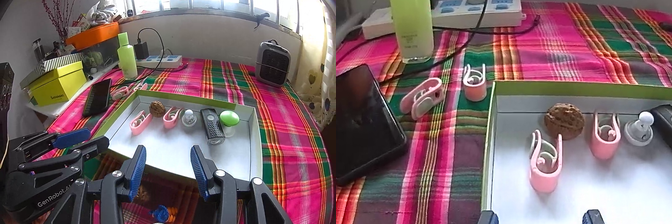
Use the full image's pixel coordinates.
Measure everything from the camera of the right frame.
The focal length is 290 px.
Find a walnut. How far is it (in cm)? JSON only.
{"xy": [563, 120], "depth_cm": 22.2}
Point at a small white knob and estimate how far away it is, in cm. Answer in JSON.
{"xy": [641, 129], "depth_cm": 22.7}
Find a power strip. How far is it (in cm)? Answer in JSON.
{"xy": [470, 12], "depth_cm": 38.2}
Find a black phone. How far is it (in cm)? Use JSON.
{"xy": [360, 122], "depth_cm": 22.8}
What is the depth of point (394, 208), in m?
0.185
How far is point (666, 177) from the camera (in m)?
0.218
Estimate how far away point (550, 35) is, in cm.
38.8
